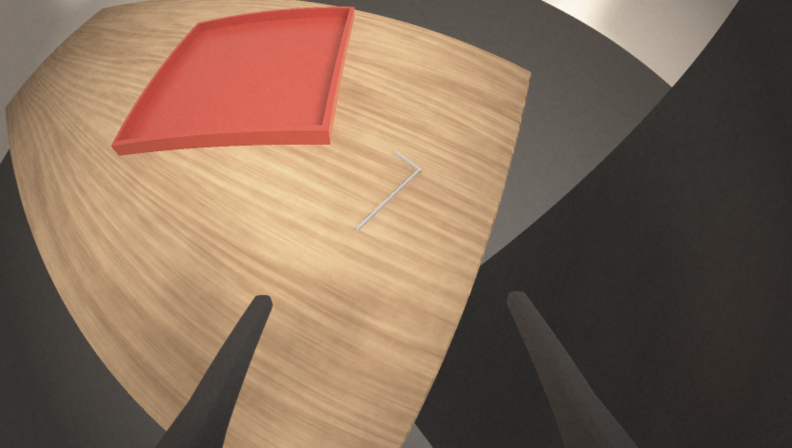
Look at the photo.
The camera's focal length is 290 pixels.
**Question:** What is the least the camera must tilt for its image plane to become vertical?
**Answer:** ~65°

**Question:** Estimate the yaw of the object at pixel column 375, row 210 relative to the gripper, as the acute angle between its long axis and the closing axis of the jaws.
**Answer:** ~48°

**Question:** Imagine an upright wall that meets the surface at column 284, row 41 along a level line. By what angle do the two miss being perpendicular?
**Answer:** ~0°

